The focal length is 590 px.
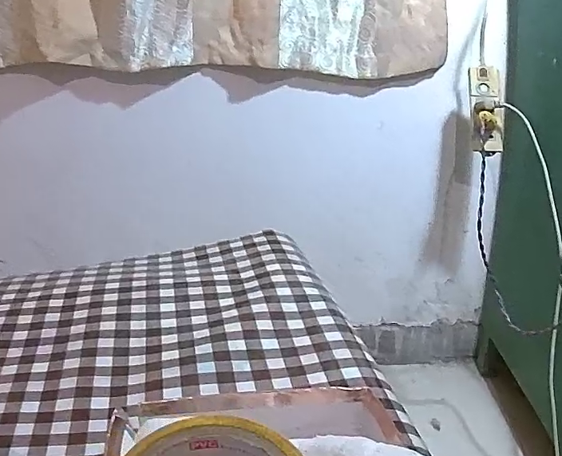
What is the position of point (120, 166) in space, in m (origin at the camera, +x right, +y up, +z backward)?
(-0.299, 0.124, -1.100)

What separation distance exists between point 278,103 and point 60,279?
59.6 cm

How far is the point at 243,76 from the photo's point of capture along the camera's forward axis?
3.534 ft

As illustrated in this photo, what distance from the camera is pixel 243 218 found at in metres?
1.163

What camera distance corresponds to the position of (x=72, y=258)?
3.754 ft

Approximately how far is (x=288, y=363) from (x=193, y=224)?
2.276ft

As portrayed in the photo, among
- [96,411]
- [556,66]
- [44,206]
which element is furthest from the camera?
[44,206]

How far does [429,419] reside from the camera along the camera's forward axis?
1.094 metres

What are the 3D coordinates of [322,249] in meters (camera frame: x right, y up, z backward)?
(0.085, -0.043, -1.203)

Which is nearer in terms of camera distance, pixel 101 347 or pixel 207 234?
pixel 101 347

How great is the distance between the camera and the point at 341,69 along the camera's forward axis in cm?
107.3

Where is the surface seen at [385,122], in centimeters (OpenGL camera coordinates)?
(20.3, 21.0, -113.3)

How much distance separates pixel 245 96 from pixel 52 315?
25.18 inches

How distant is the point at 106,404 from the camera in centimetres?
43.8

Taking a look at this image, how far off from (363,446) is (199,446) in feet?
0.705

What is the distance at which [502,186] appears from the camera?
3.691 feet

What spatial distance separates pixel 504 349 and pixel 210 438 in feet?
3.629

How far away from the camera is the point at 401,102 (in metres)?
1.123

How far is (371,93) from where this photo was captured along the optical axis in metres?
1.112

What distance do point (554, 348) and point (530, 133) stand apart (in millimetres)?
380

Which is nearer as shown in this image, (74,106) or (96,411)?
(96,411)

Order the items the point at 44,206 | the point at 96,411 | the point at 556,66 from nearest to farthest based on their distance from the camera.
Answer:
the point at 96,411, the point at 556,66, the point at 44,206

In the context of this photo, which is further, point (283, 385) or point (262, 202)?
point (262, 202)
